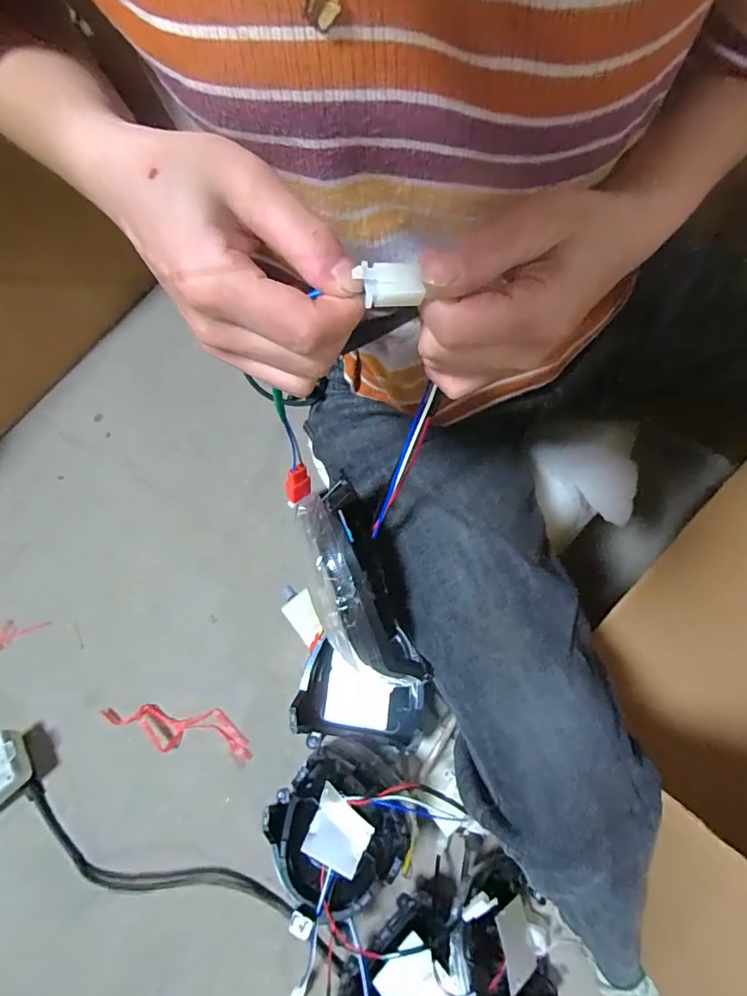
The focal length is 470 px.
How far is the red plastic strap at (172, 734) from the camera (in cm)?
67.2
